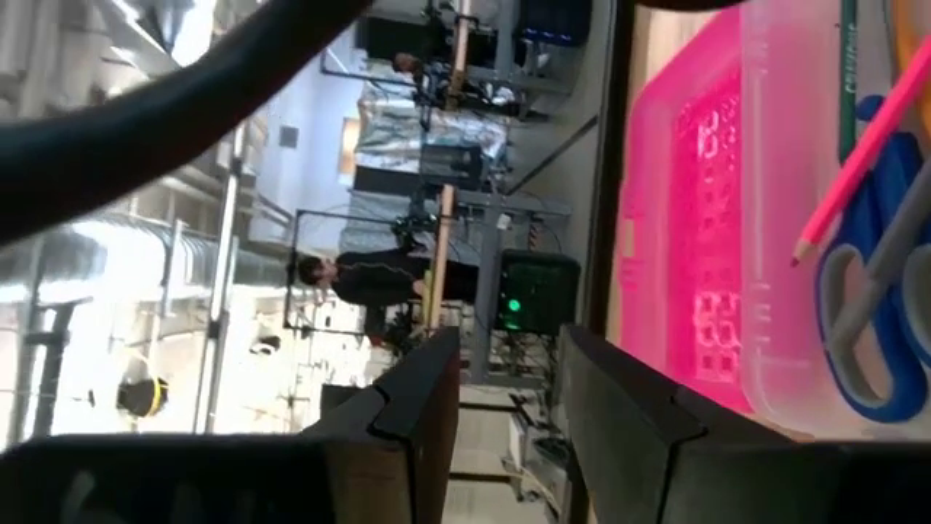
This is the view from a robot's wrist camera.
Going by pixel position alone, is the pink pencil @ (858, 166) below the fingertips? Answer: no
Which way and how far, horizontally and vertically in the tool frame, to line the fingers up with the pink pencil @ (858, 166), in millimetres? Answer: 136 millimeters to the right; 31 millimeters up
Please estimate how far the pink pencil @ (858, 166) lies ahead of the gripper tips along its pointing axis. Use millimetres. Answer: approx. 82 millimeters
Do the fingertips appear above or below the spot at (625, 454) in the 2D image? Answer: above
